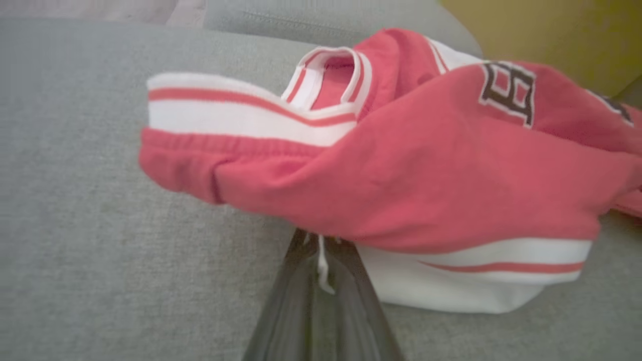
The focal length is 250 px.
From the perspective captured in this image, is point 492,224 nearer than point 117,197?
Yes

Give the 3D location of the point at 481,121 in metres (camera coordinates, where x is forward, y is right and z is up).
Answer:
(0.103, 0.069, 0.030)

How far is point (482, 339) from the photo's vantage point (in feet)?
0.321

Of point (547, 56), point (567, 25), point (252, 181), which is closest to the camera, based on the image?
point (252, 181)

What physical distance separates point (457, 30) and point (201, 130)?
61.5 centimetres

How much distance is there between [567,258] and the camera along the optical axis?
0.088 meters

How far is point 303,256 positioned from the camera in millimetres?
77

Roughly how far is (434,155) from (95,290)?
0.405ft

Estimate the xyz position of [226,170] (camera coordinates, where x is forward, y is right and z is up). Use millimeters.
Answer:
(65, -25, 6)

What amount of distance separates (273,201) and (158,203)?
6.9cm

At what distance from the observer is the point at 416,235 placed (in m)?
0.076

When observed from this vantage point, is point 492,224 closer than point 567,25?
Yes

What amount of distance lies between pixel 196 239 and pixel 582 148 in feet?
0.560

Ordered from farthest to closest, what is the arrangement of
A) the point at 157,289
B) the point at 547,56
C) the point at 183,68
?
the point at 547,56, the point at 183,68, the point at 157,289

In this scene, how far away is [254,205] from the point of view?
0.069 m

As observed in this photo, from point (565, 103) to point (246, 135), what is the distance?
0.581 feet

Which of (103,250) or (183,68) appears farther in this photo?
(183,68)

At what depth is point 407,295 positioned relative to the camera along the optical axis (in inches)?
3.77

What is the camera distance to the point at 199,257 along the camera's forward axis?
95mm

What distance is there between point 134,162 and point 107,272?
0.176ft

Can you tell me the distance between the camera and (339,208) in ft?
0.232

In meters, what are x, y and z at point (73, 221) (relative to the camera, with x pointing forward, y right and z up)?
(0.094, -0.100, -0.012)

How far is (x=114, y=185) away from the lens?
0.106 meters
